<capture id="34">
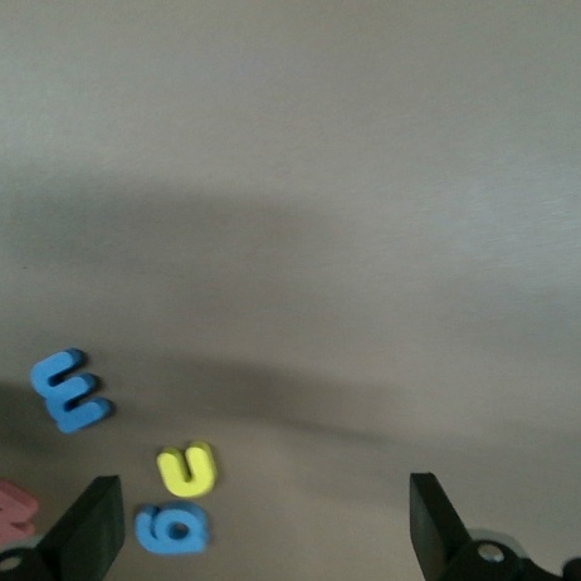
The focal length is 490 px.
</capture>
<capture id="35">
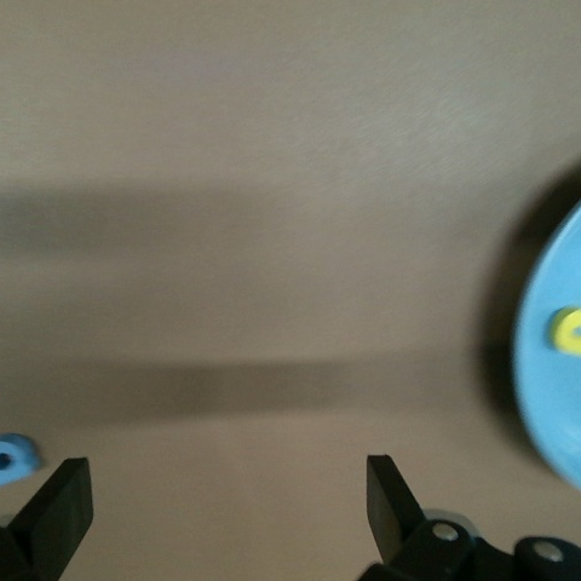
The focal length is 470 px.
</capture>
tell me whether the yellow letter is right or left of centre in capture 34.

left

